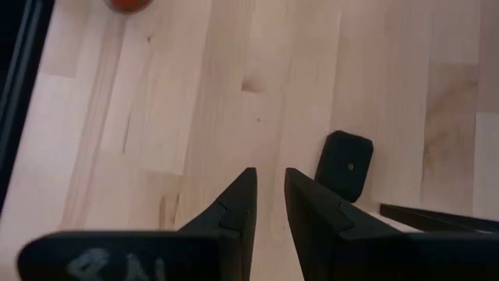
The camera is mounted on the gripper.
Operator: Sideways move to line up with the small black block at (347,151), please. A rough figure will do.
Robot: Right: 8cm.
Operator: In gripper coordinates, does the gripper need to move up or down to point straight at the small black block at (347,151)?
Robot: Down.
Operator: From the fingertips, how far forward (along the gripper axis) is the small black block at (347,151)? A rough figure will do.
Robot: 12cm.
